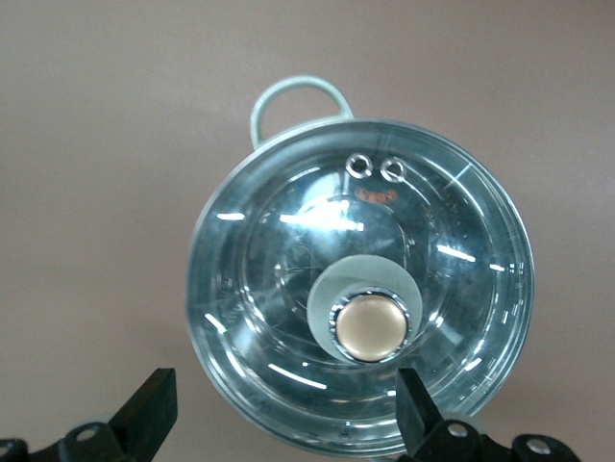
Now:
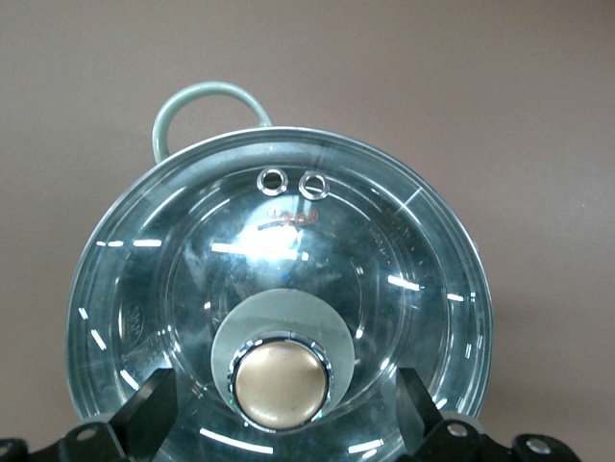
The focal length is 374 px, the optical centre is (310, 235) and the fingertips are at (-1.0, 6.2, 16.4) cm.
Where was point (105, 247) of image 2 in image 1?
[216, 216]
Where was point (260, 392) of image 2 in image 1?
[356, 333]
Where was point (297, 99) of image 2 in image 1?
[358, 82]
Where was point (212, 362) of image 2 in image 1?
[310, 311]
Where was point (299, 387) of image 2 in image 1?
[386, 329]
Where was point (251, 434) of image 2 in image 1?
[313, 372]
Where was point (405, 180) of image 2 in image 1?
[463, 163]
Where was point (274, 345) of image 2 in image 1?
[366, 298]
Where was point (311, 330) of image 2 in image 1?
[391, 288]
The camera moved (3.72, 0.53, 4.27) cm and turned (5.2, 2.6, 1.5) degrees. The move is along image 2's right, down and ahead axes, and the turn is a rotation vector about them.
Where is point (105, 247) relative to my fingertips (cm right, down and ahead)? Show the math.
Same point in image 1: (216, 216)
Lens distortion: small
With the camera's turn undone = (216, 216) rotated by (-5.2, -2.6, -1.5) degrees = (198, 253)
Disparity in x = 198 - 105 = 93 px
Pixels from centre = 198 - 310 = -112 px
Depth = (focal length × move right - pixels from centre × move ahead) / disparity = (374 × 3.72 - (-112) × 4.27) / 93 = (1391.28 - (-478.24)) / 93 = 1869.52 / 93 = 20.1 cm
Right of the camera ≈ -11.2 cm
Down from the camera ≈ 0.7 cm
Offset = (right, down, depth) - fingertips = (-11.2, 0.7, 20.1) - (-1.0, 6.2, 16.4) = (-10.2, -5.5, 3.7) cm
Would closing now pinch that exact spot? no
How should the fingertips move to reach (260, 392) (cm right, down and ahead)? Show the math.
Same point in image 1: (356, 333)
Lens distortion: small
With the camera's turn undone = (356, 333) rotated by (-5.2, -2.6, -1.5) degrees = (343, 369)
Disparity in x = 343 - 260 = 83 px
Pixels from centre = 343 - 310 = 33 px
Depth = (focal length × move right - pixels from centre × move ahead) / disparity = (374 × 3.72 - 33 × 4.27) / 83 = (1391.28 - 140.91) / 83 = 1250.37 / 83 = 15.1 cm
Right of the camera = (x - centre x) × depth / focal length = (260 - 310) × 15.1 / 374 = -2.0 cm
Down from the camera = (y - centre y) × depth / focal length = (392 - 235) × 15.1 / 374 = 6.3 cm
Offset = (right, down, depth) - fingertips = (-2.0, 6.3, 15.1) - (-1.0, 6.2, 16.4) = (-1.0, 0.1, -1.3) cm
Would closing now pinch that exact spot? yes
